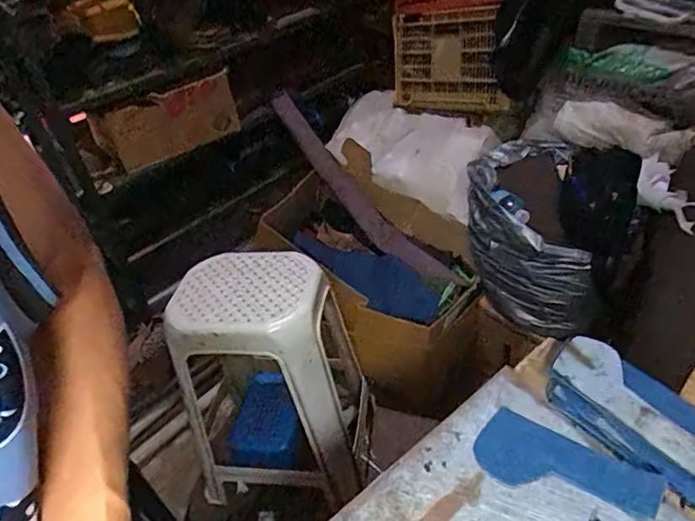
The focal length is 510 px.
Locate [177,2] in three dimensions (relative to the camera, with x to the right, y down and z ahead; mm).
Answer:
(-432, -654, 1285)

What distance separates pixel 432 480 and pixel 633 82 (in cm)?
116.2

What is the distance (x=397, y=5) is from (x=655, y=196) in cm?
97.3

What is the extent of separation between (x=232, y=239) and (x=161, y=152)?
1.283 feet

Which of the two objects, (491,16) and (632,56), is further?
(491,16)

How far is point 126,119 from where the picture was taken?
4.508ft

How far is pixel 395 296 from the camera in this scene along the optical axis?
166.8cm

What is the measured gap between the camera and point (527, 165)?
144.2 centimetres

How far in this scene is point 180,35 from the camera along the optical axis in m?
1.326

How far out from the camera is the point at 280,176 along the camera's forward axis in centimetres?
175.7

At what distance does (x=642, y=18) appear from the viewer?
3.706 feet

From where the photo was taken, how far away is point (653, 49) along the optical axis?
114.2 cm

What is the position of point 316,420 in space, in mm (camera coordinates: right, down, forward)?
(-67, 349, 1104)

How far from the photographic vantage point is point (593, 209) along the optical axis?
4.165ft

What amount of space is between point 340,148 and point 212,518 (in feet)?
3.841

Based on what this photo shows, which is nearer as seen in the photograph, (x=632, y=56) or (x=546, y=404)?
(x=546, y=404)

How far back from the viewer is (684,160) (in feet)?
4.102

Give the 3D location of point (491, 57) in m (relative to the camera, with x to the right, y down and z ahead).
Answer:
(0.420, -0.592, 1.476)

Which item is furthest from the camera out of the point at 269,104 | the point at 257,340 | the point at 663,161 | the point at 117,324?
the point at 269,104

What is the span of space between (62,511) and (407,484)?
0.829 ft

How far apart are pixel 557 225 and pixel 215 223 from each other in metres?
1.082

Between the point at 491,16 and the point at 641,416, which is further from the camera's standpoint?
the point at 491,16

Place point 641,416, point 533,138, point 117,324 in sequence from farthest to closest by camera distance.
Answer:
point 533,138 → point 641,416 → point 117,324
